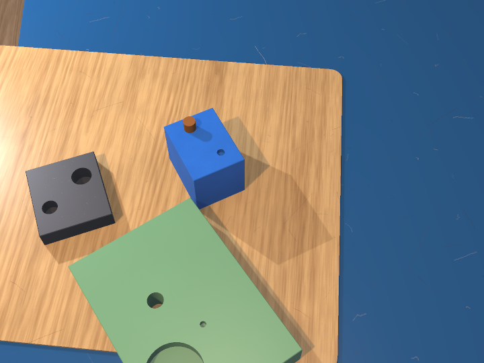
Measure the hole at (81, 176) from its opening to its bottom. about 1.5 cm
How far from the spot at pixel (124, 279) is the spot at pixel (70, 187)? about 10.9 cm
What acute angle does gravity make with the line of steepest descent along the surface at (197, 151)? about 90°
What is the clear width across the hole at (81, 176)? about 1.8 cm
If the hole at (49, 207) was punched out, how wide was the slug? about 1.4 cm
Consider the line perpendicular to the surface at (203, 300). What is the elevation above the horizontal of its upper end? about 90°
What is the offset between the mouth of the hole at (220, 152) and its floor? about 0.4 cm
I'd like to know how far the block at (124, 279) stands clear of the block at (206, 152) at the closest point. about 0.4 cm
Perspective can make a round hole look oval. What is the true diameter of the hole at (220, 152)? about 0.7 cm
